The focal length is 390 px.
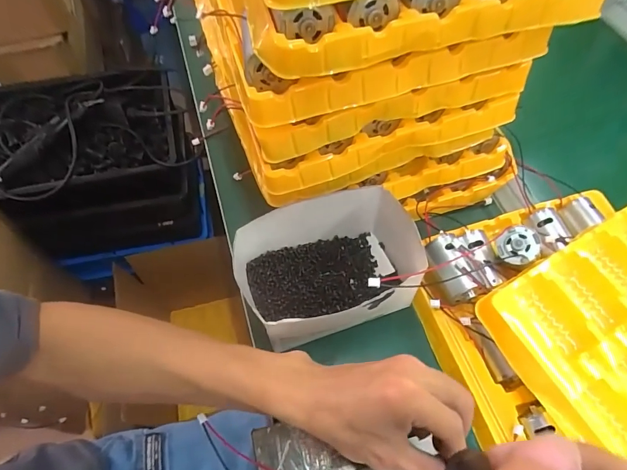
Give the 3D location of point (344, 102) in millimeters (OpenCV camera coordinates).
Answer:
(22, -93, 284)

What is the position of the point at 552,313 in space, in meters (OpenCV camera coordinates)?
(0.198, 0.065, 0.315)

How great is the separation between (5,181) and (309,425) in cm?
77.9

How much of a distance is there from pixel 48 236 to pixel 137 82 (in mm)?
360

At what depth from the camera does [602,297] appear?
321 mm

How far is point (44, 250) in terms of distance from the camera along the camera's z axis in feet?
2.701

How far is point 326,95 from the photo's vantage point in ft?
0.914

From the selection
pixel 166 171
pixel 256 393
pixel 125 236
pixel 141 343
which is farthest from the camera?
pixel 125 236

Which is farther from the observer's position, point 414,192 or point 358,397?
point 414,192

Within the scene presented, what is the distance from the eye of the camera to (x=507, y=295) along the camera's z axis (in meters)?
0.299

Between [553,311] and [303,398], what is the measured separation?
219mm

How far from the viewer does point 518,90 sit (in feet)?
1.113

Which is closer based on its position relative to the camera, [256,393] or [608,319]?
[256,393]

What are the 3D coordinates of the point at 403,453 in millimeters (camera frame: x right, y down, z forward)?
(57, 137, 235)

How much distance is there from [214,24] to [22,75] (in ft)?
2.274

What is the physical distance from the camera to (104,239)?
2.788 ft

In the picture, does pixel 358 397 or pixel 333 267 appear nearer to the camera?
pixel 358 397

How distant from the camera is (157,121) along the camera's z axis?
31.65 inches

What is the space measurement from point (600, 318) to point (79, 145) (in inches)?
34.19

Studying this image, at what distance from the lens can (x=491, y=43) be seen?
0.938 ft

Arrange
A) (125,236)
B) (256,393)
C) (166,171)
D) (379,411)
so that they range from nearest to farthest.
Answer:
(379,411)
(256,393)
(166,171)
(125,236)

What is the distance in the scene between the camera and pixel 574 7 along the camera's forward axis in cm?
26.9

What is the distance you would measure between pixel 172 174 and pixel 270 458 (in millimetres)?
578
